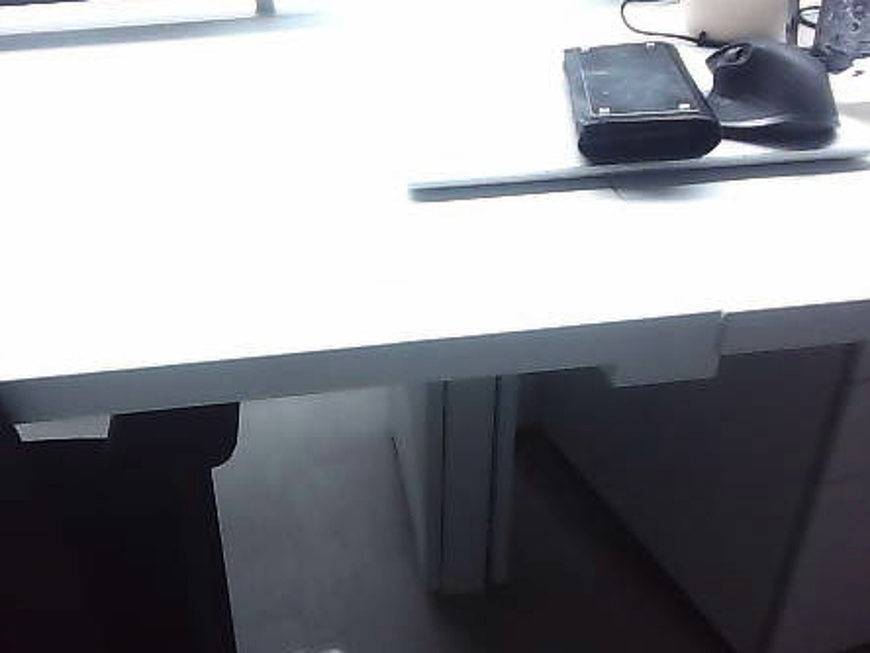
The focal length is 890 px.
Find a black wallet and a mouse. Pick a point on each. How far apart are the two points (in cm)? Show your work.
Black wallet: pixel (639, 106), depth ≈ 57.0 cm
Mouse: pixel (769, 97), depth ≈ 59.1 cm
Offset in the image plane ≈ 9.2 cm
Depth offset = 59.1 − 57.0 = 2.1 cm
Distance = √(offset in the image plane² + depth offset²) = √(9.2² + 2.1²) = 9.4 cm
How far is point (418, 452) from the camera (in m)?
1.35
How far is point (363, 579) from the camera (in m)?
1.45
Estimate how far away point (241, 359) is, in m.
0.42
